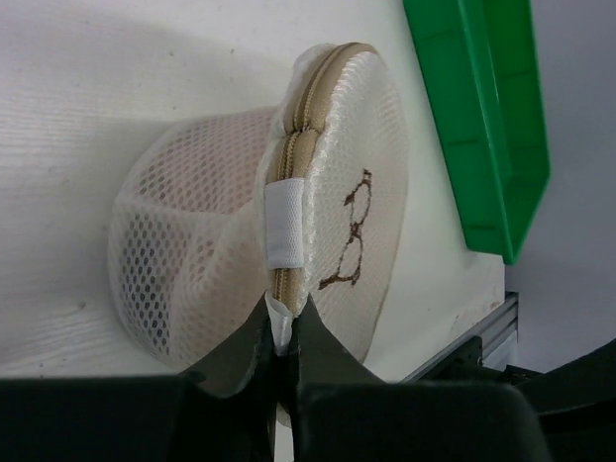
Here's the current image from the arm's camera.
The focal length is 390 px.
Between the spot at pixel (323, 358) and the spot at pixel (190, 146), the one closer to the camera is the spot at pixel (323, 358).
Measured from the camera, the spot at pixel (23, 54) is seventeen centimetres away.
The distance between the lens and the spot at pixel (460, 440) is three centimetres.
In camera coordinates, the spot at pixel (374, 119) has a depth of sixteen centimetres.
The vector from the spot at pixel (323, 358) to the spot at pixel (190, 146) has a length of fourteen centimetres.
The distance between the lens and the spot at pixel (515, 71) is fifty-seven centimetres.
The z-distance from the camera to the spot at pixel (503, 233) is forty-eight centimetres.
